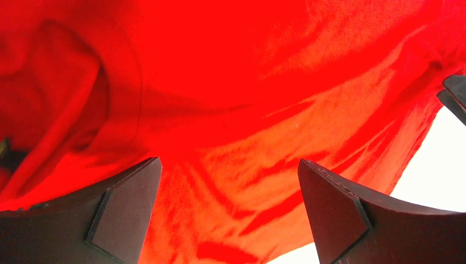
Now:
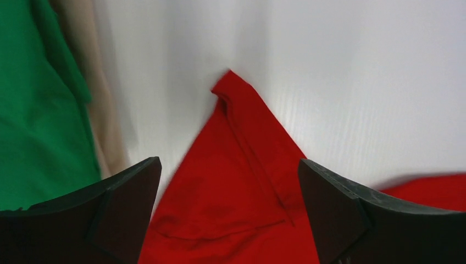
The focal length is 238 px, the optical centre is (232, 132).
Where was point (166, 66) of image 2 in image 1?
out of view
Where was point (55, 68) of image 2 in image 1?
out of view
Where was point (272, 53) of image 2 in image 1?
out of view
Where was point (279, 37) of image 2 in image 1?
out of view
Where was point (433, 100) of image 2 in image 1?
out of view
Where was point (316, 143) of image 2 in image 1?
out of view
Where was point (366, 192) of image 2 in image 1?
on the gripper
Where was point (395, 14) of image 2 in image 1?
out of view
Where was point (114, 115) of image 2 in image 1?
out of view
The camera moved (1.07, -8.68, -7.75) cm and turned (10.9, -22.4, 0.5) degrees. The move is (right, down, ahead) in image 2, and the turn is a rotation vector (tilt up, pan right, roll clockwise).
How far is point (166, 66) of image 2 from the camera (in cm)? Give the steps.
Match in image 1: out of view, so can't triangulate
Estimated depth ≈ 18.5 cm
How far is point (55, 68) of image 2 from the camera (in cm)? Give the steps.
Match in image 1: out of view, so can't triangulate
Estimated depth ≈ 13.7 cm
